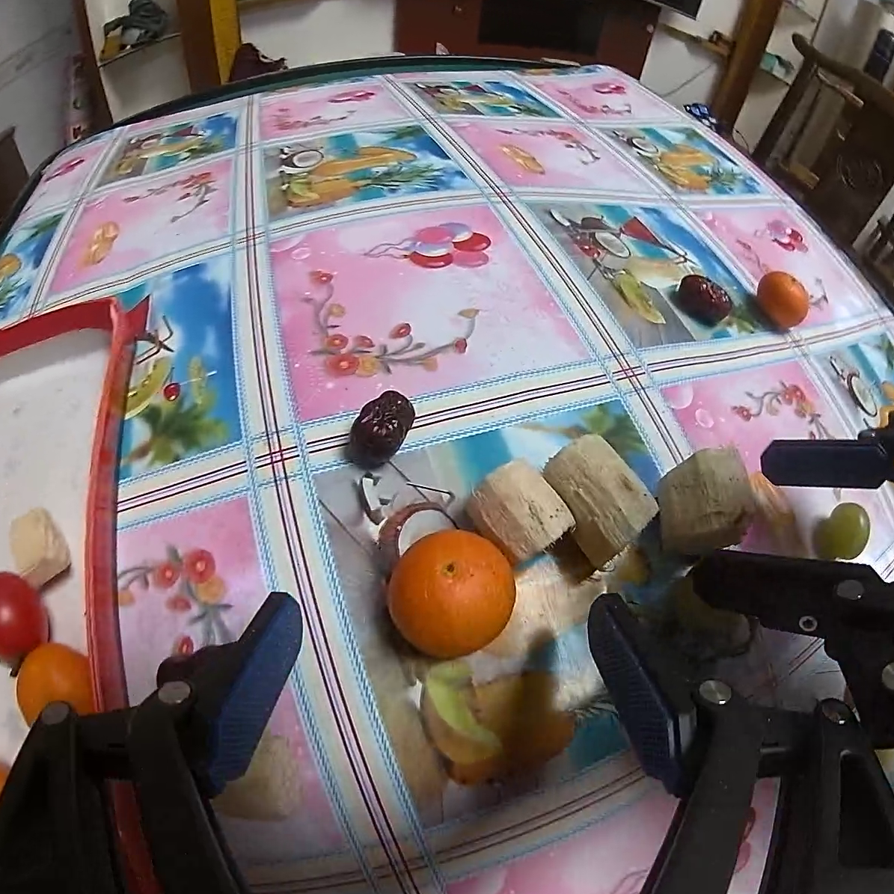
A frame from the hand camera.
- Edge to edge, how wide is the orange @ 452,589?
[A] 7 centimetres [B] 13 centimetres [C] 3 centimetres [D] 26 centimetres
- [C]
